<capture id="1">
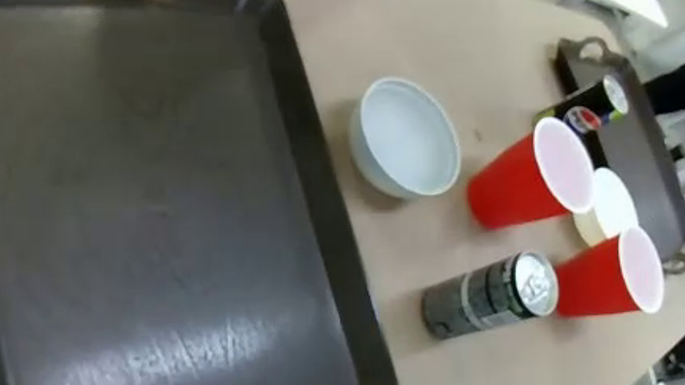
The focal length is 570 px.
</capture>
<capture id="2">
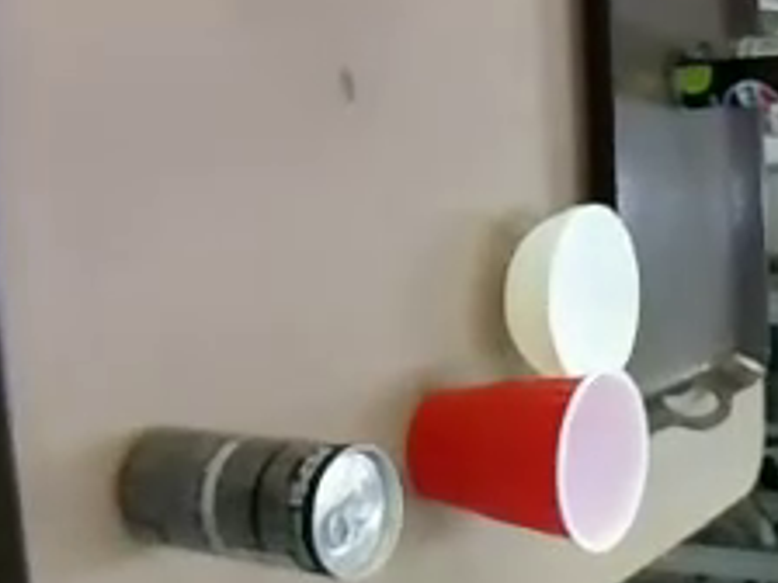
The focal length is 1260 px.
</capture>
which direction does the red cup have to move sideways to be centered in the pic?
Left
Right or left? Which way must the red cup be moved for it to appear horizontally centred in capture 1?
Left
